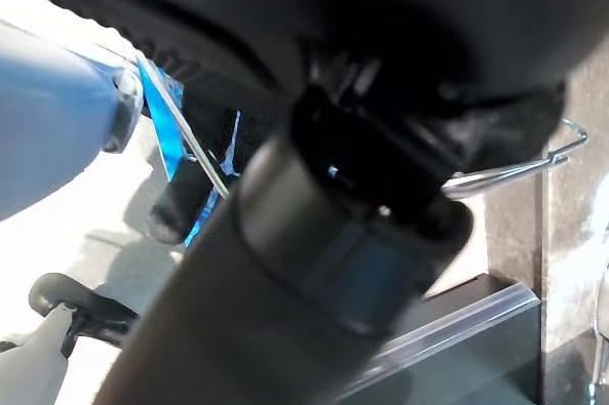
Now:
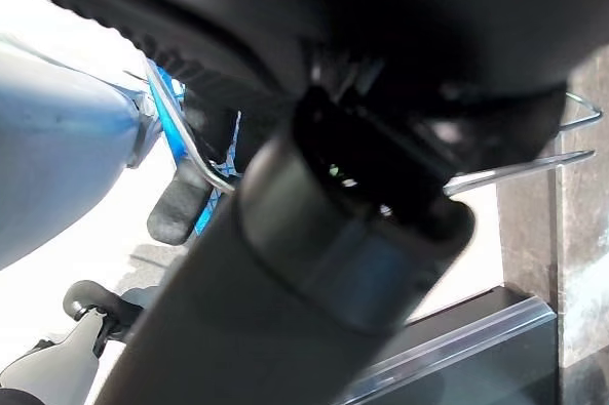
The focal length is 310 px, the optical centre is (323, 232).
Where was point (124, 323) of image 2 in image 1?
[97, 318]
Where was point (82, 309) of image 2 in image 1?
[49, 304]
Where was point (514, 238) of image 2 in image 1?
[499, 225]
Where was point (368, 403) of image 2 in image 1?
[353, 395]
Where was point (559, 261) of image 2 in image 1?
[543, 248]
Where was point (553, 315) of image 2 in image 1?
[537, 300]
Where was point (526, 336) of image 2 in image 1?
[511, 322]
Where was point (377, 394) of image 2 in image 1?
[362, 385]
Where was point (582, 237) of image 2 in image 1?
[567, 223]
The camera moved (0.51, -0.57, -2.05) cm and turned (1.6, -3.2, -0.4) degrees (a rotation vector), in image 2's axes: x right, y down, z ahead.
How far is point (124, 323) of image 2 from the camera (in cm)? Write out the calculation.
Match in image 1: (97, 318)
Lens distortion: small
With the camera's turn undone = (97, 318) rotated by (-1.6, 3.2, 0.4) degrees = (120, 322)
Disparity in x = 120 - 124 = -4 px, too small to triangulate
Depth by eye: about 50.9 cm
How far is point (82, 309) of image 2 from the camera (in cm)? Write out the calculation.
Match in image 1: (49, 304)
Lens distortion: small
With the camera's turn undone = (49, 304) rotated by (-1.6, 3.2, 0.4) degrees = (76, 308)
Disparity in x = 76 - 82 = -6 px, too small to triangulate
Depth by eye: about 49.1 cm
